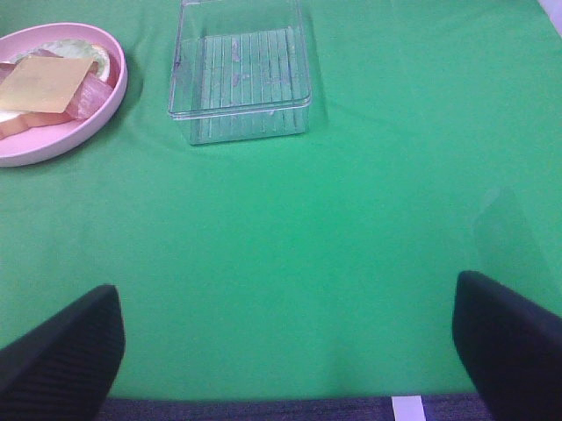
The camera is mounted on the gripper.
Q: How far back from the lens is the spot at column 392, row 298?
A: Roughly 0.329 meters.
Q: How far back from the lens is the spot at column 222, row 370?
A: Roughly 0.312 meters.
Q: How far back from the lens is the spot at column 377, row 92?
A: Roughly 0.451 meters.
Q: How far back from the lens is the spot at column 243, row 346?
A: Roughly 0.320 meters.
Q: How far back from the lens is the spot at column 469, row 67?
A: Roughly 0.459 meters.
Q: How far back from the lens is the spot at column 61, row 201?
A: Roughly 0.409 meters.
